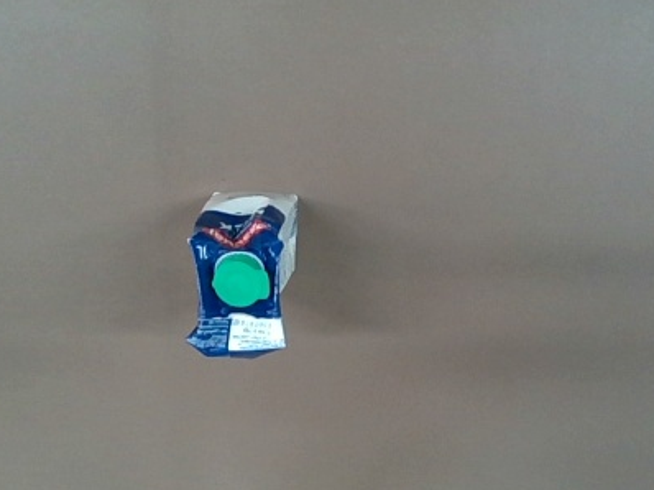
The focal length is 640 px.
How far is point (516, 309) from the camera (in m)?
0.604
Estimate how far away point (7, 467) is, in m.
0.647
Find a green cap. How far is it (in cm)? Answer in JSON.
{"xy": [242, 281], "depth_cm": 38.9}
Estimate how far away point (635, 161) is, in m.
0.562
